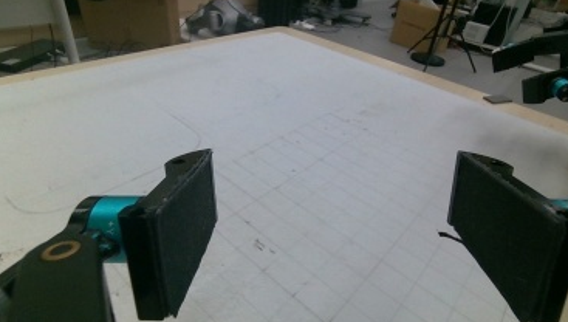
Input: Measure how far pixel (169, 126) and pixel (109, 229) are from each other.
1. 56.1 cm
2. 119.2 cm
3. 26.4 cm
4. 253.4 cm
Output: 3.
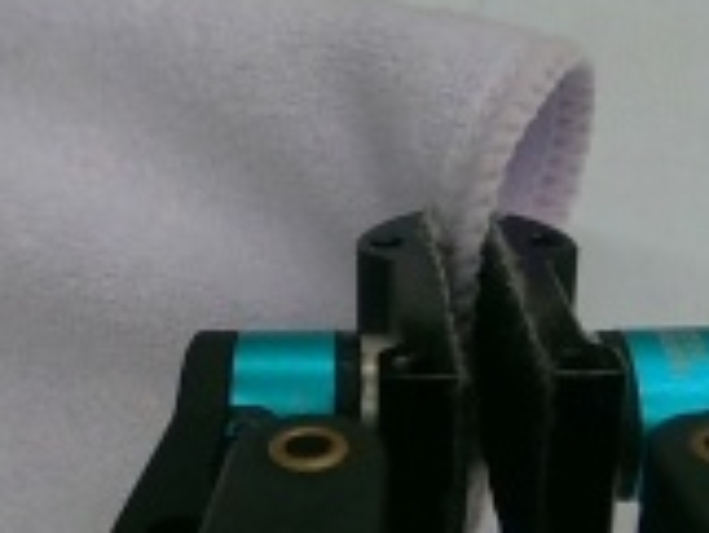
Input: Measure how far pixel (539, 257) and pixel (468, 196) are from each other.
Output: 1.9 cm.
